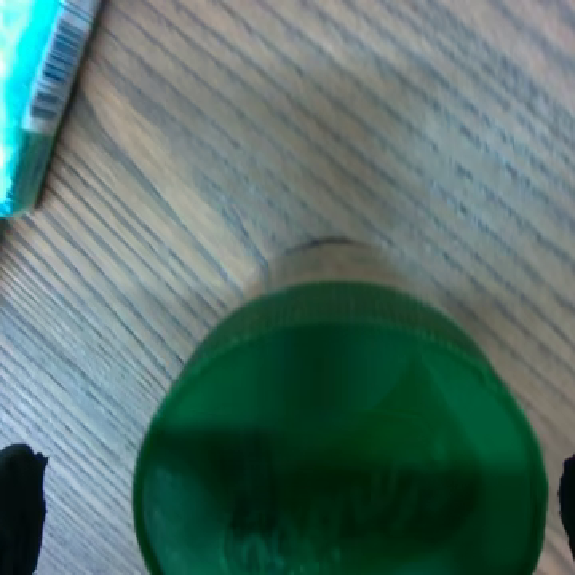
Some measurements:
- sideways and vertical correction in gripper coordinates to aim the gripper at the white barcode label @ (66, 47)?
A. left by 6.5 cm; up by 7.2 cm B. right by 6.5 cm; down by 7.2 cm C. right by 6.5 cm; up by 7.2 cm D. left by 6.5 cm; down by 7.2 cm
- A
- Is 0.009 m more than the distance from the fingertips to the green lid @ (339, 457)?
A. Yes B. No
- B
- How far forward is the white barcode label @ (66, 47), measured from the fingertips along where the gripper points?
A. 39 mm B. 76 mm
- B
